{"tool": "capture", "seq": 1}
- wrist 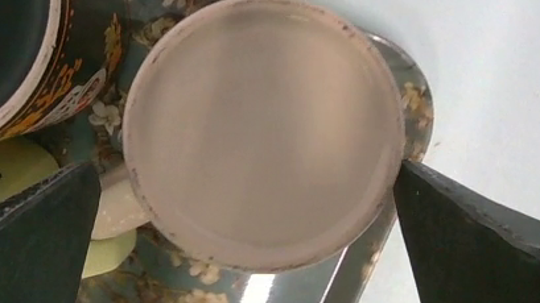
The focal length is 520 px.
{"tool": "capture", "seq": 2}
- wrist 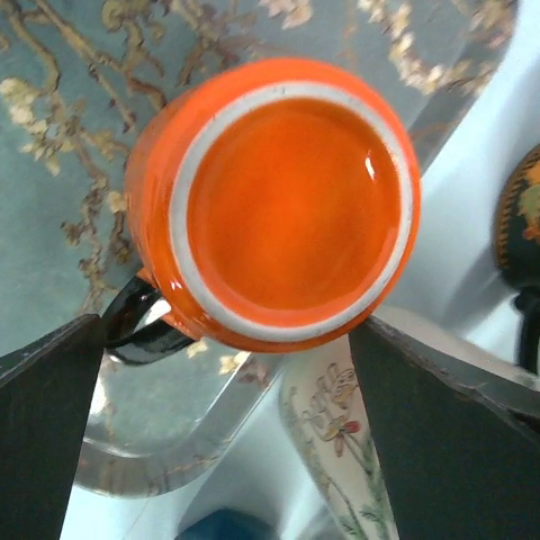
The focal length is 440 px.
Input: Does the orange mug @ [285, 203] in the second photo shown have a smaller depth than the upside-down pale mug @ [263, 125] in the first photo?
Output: Yes.
